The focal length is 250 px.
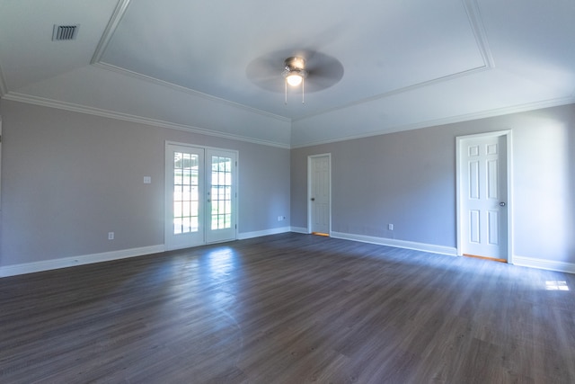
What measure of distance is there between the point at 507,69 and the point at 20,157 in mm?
6905

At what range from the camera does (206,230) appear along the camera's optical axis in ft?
18.6

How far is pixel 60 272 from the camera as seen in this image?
3738 mm

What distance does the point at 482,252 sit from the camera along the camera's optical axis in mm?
4547

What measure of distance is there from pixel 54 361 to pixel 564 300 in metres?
4.77

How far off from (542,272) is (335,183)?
3984 mm

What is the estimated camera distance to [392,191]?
552cm

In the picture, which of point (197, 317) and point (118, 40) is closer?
point (197, 317)

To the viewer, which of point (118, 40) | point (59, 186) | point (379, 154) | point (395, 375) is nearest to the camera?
point (395, 375)

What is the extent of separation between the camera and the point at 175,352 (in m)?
1.88

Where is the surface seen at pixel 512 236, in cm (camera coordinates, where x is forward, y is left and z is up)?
(416, -368, -72)

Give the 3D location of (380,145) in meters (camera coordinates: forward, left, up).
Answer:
(5.70, -2.08, 1.04)

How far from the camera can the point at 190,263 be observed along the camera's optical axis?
423cm

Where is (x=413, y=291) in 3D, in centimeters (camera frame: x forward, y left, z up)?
(305, -151, -119)

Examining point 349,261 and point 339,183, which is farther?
point 339,183

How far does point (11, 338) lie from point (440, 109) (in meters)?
6.21

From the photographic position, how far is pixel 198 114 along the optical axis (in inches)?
199

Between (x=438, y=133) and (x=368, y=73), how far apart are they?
7.09ft

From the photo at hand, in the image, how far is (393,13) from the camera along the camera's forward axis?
2455 millimetres

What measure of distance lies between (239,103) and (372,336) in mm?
4488

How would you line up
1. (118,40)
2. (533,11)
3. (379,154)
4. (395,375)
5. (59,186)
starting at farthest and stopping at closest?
(379,154) > (59,186) > (118,40) > (533,11) > (395,375)

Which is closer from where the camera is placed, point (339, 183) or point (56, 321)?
point (56, 321)

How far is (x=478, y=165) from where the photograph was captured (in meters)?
4.55
